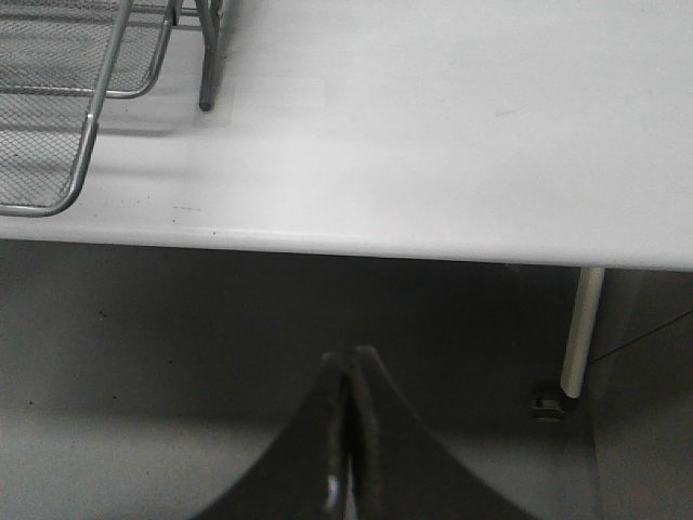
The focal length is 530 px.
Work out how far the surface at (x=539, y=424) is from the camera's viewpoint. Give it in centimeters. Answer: Approx. 103.9 cm
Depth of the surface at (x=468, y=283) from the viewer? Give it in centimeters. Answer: Approx. 116.2 cm
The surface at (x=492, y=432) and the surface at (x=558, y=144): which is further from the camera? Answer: The surface at (x=492, y=432)
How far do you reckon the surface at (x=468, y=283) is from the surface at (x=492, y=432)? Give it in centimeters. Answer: Approx. 30.7 cm
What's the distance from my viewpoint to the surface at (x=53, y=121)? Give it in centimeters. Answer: Approx. 43.3 cm
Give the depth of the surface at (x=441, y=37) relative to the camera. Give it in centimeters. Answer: Approx. 47.2 cm
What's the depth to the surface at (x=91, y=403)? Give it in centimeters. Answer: Approx. 107.0 cm
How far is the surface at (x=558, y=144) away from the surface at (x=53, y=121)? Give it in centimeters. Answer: Approx. 40.5 cm
